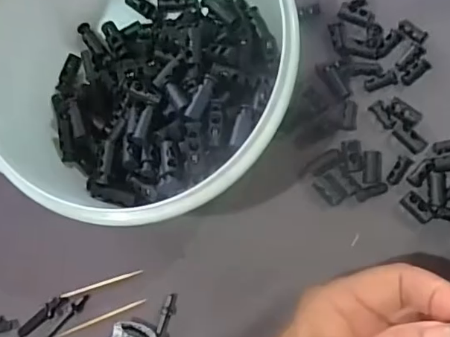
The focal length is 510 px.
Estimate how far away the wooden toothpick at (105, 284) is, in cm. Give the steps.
Opposite edges: (60, 298), (143, 271)
Physical size ≈ 5.3 cm
Apparent size = √((143 − 60)² + (298 − 271)²) = 87 px
Distance = focal length × physical size / apparent size = 510 × 5.3 / 87 = 31.1 cm
